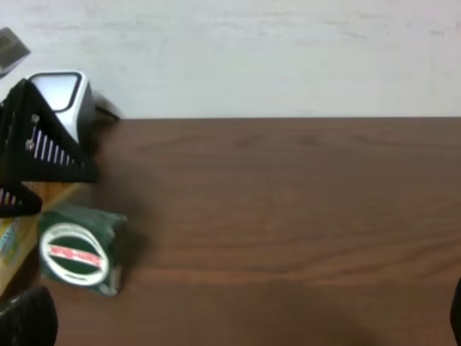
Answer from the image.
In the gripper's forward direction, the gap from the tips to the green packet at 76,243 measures 16 centimetres.
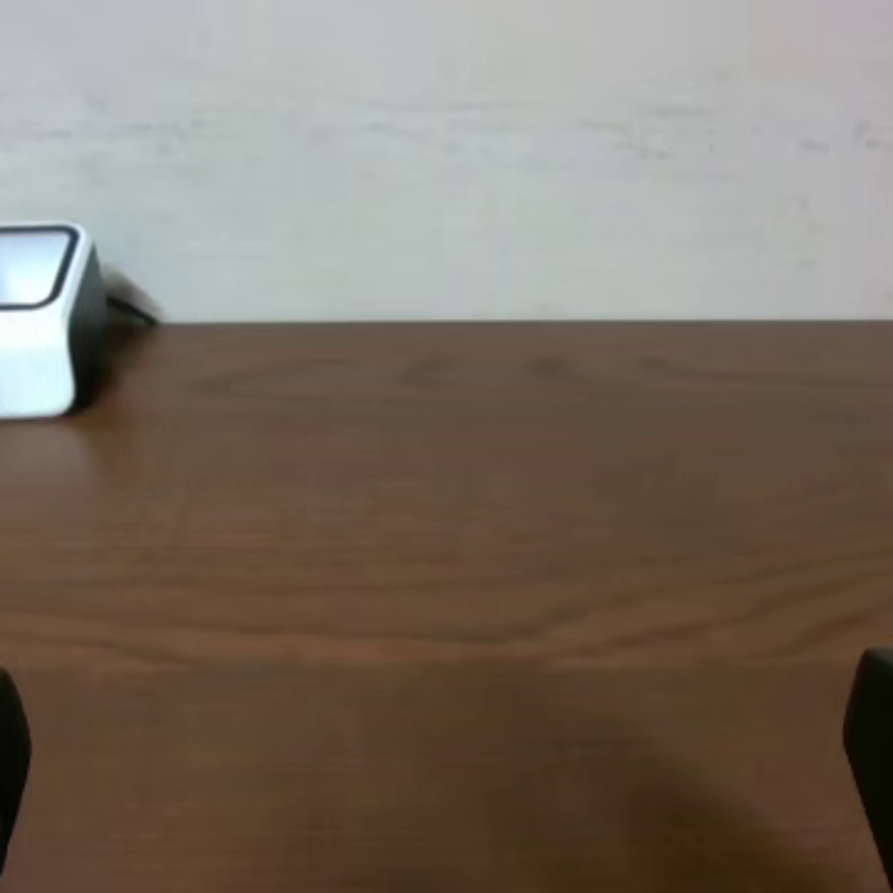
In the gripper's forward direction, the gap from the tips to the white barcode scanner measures 37 centimetres.
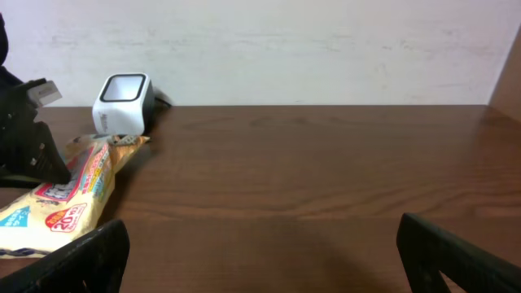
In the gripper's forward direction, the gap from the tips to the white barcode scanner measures 37 centimetres.
